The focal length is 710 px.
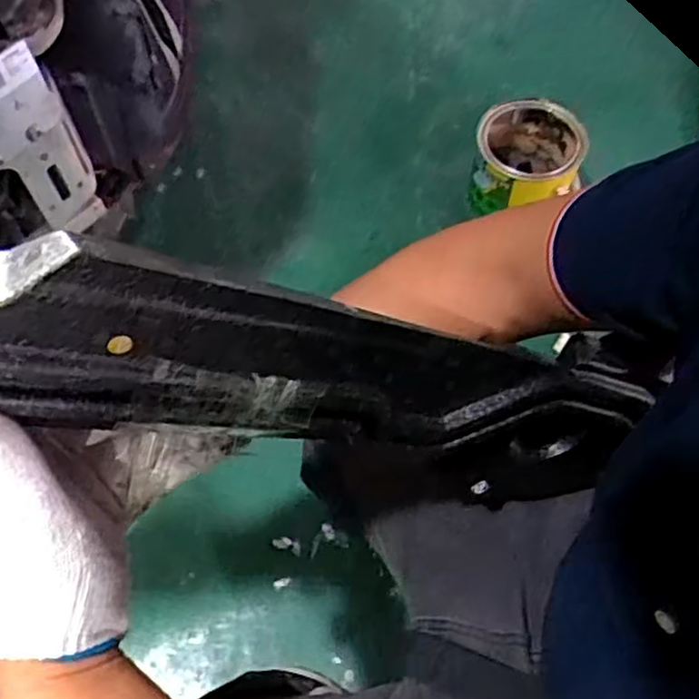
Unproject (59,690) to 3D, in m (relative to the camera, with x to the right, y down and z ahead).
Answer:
(-0.126, 0.148, 0.310)

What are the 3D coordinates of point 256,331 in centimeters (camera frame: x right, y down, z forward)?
(-4.4, -0.8, 34.1)

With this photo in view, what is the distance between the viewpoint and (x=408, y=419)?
0.44m

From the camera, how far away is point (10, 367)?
0.938 ft

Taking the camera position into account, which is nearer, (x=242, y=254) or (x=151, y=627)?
(x=151, y=627)

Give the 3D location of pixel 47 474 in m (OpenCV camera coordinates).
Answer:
(-0.132, 0.055, 0.312)

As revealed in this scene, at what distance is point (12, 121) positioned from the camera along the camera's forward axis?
2.248 feet

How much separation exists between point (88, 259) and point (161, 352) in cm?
5.8

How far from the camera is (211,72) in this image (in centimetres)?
123.0

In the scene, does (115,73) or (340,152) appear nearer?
(115,73)

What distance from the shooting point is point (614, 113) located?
1275mm

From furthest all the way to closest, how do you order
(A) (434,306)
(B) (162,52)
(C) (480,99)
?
(C) (480,99)
(B) (162,52)
(A) (434,306)

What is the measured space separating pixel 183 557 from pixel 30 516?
0.64 m

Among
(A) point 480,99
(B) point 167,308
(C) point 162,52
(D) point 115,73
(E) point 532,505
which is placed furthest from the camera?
(A) point 480,99

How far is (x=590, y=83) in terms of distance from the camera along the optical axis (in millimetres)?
1314

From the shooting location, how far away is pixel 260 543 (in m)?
0.93

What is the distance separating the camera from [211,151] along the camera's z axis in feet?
3.98

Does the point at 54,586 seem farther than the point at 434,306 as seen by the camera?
No

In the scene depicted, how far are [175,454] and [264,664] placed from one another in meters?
0.57

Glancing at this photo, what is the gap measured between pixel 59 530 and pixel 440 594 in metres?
0.32

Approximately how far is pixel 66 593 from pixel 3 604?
0.090 feet

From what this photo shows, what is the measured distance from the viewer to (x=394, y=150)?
1.21 metres

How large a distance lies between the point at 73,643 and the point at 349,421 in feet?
0.59
